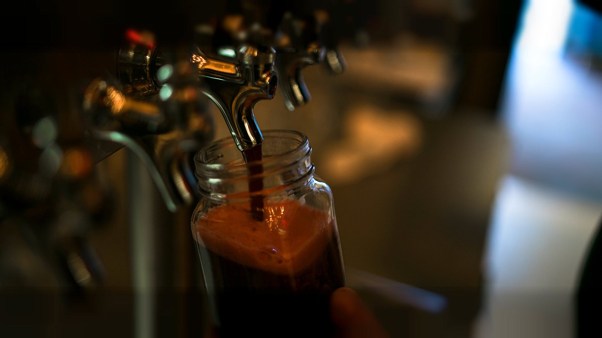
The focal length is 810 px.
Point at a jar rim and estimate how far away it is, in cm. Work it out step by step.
Location: (240, 165)
Opposite edges: (195, 165), (307, 142)
Span in pixels = √((307 - 195)² + (165 - 142)²) = 114 px
Actual span ≈ 6.9 cm
Depth = focal length · actual span / span in pixels = 810 · 6.9 / 114 = 49.0 cm
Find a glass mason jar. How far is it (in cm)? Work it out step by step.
Location: (267, 238)
Opposite edges: (264, 134), (283, 334)
Span in pixels = √((283 - 264)² + (334 - 134)²) = 201 px
Actual span ≈ 12.1 cm
Depth = focal length · actual span / span in pixels = 810 · 12.1 / 201 = 48.8 cm
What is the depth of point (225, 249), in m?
0.48
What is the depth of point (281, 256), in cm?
47.1
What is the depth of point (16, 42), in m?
0.51
